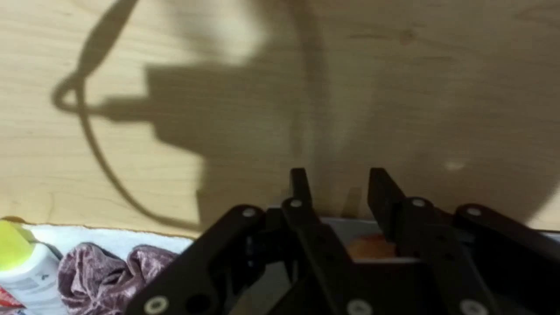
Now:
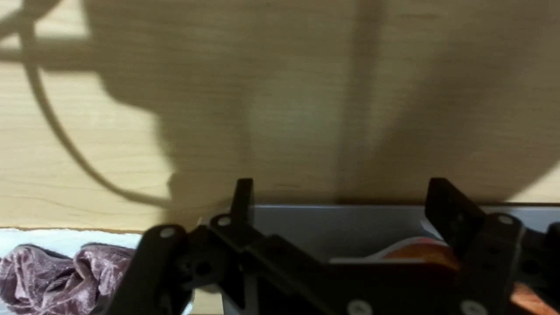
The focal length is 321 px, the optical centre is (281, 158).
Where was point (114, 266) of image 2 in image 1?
[161, 265]
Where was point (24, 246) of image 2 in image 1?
[86, 244]
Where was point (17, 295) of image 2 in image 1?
[73, 288]
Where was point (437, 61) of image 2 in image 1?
[450, 96]
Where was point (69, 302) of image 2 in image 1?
[118, 297]
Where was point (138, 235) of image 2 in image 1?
[185, 238]
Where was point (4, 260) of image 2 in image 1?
[67, 255]
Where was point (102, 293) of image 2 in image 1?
hidden
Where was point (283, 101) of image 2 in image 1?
[322, 124]
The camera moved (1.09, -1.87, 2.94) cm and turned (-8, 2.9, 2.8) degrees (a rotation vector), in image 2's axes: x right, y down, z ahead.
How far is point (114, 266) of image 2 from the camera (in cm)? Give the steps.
Match in image 1: (161, 265)
Lens distortion: small
With the camera's turn undone = (161, 265) rotated by (8, -2.9, -2.8) degrees = (151, 225)
Shift in y = 225 − 266 = -41 px
Pixels from centre = 225 − 158 = 67 px
Depth = (focal length × move down − pixels from centre × move ahead) ÷ shift = (321 × (-1.87) − 67 × 2.94) ÷ (-41) = (-600.27 − 196.98) ÷ (-41) = -797.25 ÷ (-41) = 19.4 cm
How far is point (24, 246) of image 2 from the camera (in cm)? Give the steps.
Match in image 1: (86, 244)
Lens distortion: small
With the camera's turn undone = (86, 244) rotated by (8, -2.9, -2.8) degrees = (73, 209)
Shift in x = 73 − 24 = 49 px
Pixels from centre = 73 − 281 = -208 px
Depth = (focal length × move right − pixels from centre × move ahead) ÷ shift = (321 × 1.09 − (-208) × 2.94) ÷ 49 = (349.89 − (-611.52)) ÷ 49 = 961.41 ÷ 49 = 19.6 cm
